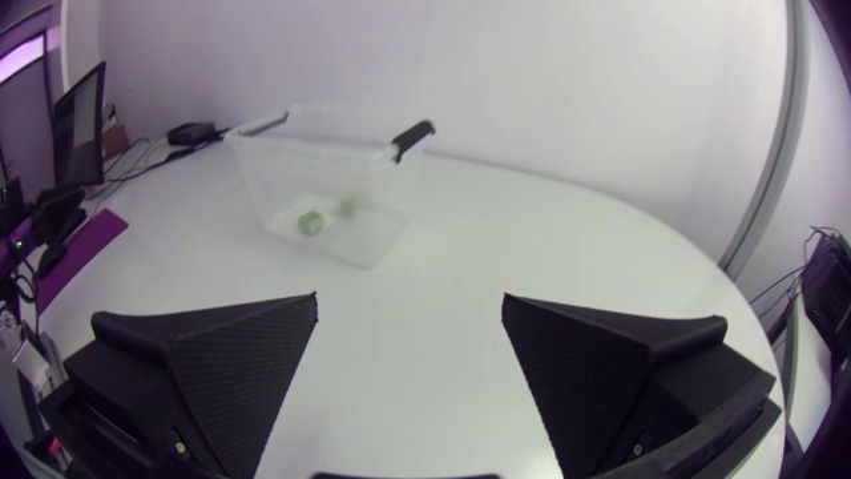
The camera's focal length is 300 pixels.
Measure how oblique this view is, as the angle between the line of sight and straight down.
52°
